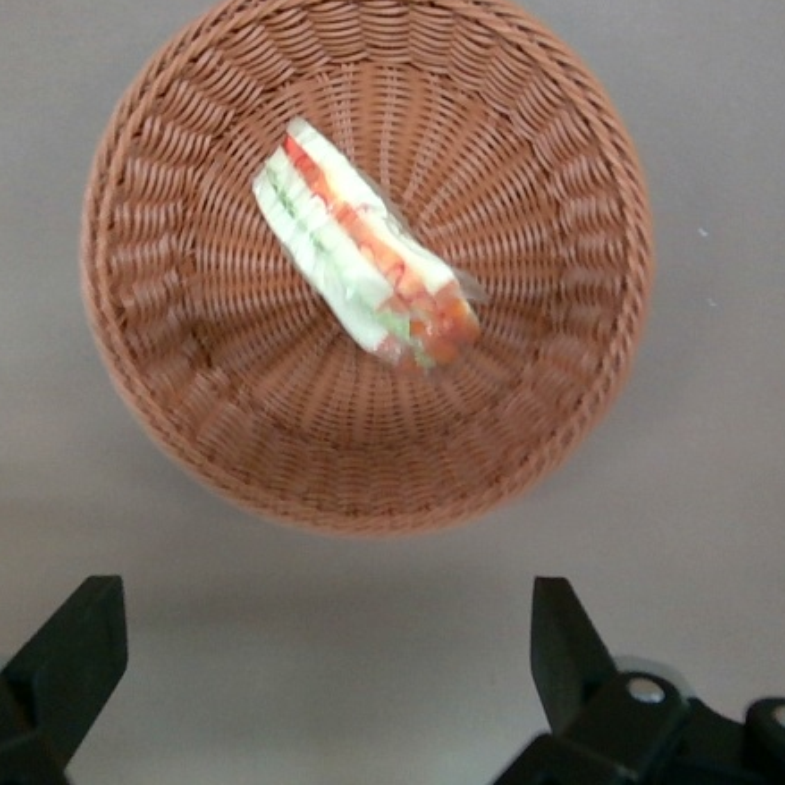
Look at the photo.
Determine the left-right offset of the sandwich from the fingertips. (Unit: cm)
Right 0.3 centimetres.
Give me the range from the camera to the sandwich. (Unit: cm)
29.5 centimetres.
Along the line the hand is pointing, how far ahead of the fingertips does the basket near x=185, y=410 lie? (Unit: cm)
23.0 centimetres.
